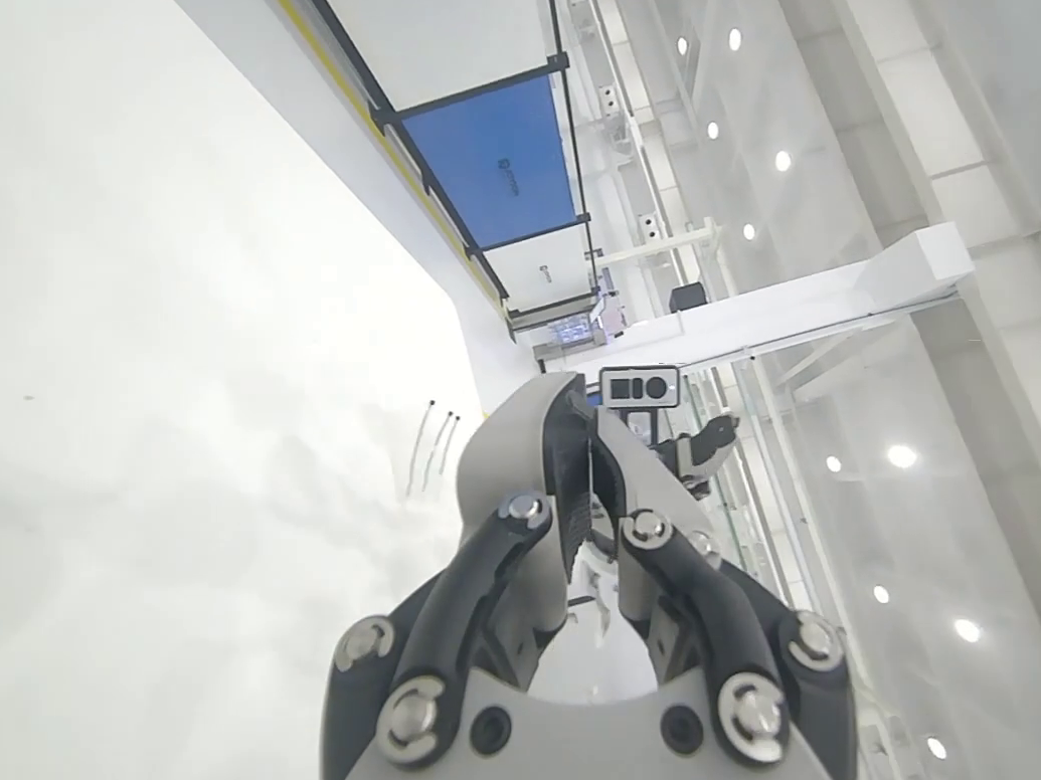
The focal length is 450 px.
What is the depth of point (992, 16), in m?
2.25
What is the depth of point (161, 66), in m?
0.28
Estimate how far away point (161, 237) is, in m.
0.25
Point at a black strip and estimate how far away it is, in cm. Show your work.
Position in the image: (556, 62)
Edges: (395, 121), (568, 59)
Apparent size = √((568 - 395)² + (121 - 59)²) = 184 px
True size ≈ 83.7 cm
Depth = focal length × true size / apparent size = 450 × 83.7 / 184 = 204.7 cm
